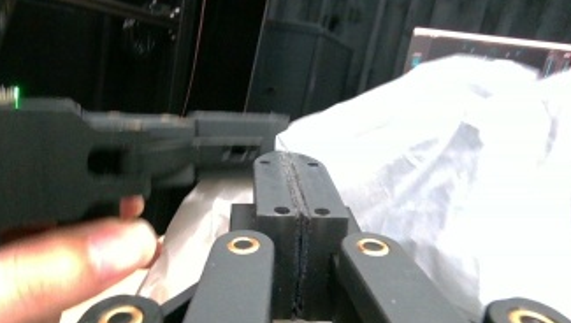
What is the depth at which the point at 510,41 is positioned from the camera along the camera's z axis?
1638 mm

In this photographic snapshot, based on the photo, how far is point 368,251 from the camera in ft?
0.29

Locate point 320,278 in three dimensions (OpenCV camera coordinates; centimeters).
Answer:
(0.9, 3.0, 10.0)

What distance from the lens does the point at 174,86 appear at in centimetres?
144.5

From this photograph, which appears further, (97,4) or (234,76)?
(234,76)

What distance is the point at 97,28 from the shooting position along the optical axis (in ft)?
4.01

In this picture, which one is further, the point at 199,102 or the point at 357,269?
the point at 199,102

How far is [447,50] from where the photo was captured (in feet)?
5.64

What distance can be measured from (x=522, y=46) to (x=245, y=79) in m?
1.13

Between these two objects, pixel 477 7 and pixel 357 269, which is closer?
pixel 357 269

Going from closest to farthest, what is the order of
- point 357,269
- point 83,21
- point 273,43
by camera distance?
point 357,269, point 83,21, point 273,43

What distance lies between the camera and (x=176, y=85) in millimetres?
1449

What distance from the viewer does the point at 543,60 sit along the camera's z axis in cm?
159.8

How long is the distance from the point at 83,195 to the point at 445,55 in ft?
6.13

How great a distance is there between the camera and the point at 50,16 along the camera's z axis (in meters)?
1.09

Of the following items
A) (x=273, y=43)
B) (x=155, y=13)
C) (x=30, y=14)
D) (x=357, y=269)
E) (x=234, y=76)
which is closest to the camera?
(x=357, y=269)

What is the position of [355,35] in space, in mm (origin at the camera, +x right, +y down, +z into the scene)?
(380, -691, 2128)

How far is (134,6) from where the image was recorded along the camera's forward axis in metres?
1.28

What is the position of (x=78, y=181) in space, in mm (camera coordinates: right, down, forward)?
(-39, 4, 68)

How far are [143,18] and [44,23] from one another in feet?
1.01

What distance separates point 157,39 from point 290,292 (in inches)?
57.83

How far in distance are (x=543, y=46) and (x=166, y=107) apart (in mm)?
1515

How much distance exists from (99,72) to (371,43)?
141.9 centimetres
